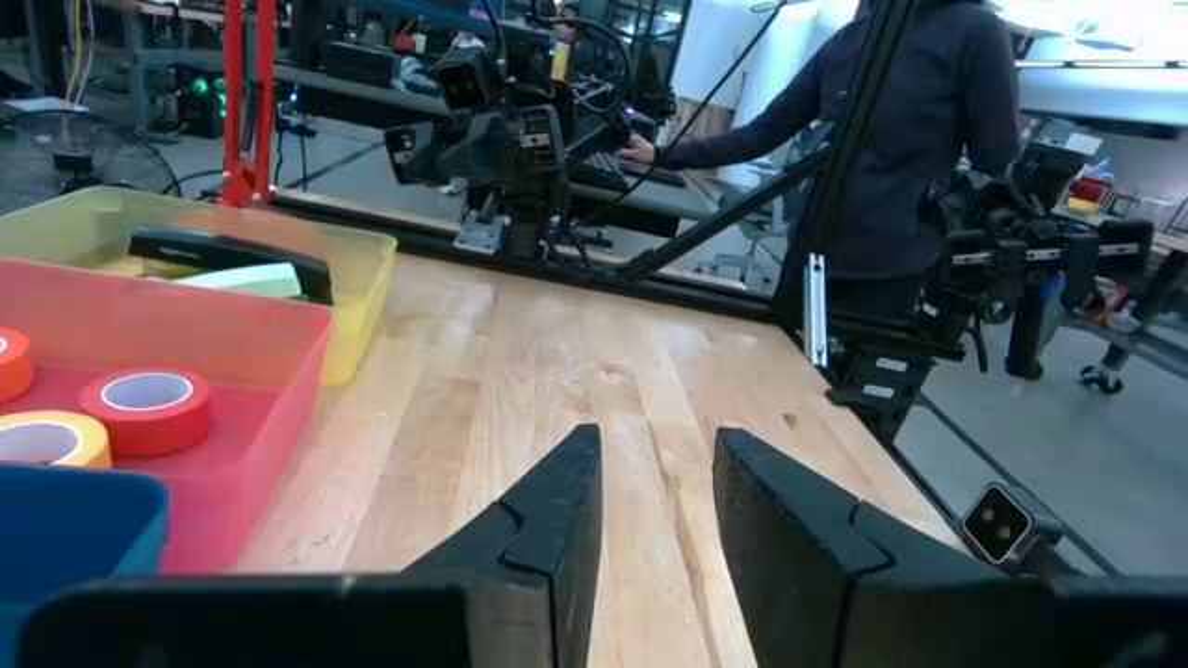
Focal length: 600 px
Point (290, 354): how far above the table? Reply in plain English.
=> It's 51 millimetres up.
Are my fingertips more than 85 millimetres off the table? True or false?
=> True
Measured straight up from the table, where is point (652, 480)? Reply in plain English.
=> Its height is 0 millimetres.
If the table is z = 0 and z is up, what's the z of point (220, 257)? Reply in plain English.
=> It's 64 millimetres up.
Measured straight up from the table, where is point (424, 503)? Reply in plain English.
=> Its height is 0 millimetres.
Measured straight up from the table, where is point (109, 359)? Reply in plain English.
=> It's 27 millimetres up.
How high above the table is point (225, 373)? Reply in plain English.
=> Its height is 30 millimetres.
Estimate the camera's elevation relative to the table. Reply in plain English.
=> It's 252 millimetres up.
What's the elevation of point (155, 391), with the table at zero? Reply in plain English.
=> It's 26 millimetres up.
